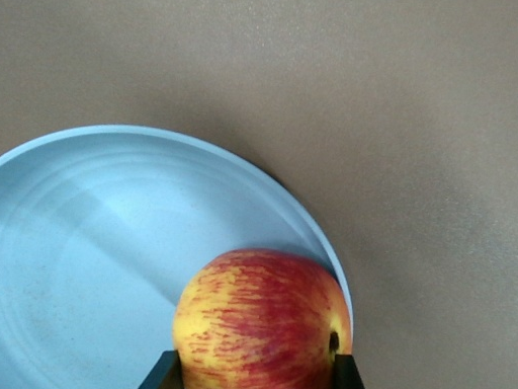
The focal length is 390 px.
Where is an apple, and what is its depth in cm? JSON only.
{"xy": [260, 336], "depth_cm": 13.3}
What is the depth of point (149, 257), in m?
0.196
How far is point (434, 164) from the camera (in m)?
0.183
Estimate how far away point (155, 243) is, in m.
0.193
